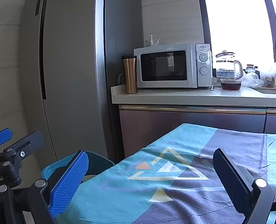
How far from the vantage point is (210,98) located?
23.70 inches

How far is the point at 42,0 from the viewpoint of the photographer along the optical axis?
2.467 feet

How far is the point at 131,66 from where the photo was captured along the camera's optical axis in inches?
30.63

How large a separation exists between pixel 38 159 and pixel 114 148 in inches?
37.97

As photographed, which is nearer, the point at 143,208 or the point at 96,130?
the point at 143,208

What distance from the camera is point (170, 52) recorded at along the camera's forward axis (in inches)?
31.32

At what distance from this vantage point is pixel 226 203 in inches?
6.95

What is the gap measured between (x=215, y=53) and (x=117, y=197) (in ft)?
4.246

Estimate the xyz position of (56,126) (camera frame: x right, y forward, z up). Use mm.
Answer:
(-551, 930, -97)

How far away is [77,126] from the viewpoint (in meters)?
0.835

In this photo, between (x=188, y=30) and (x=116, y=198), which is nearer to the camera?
(x=116, y=198)

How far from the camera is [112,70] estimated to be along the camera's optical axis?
0.812 metres

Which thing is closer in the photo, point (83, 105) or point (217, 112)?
point (217, 112)

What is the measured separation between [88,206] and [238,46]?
4.665ft

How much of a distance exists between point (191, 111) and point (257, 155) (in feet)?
1.286

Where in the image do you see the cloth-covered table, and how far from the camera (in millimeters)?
(198, 185), 230 millimeters

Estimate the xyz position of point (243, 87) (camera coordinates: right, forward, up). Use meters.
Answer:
(0.703, 0.844, 0.166)

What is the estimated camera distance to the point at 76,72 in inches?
29.17
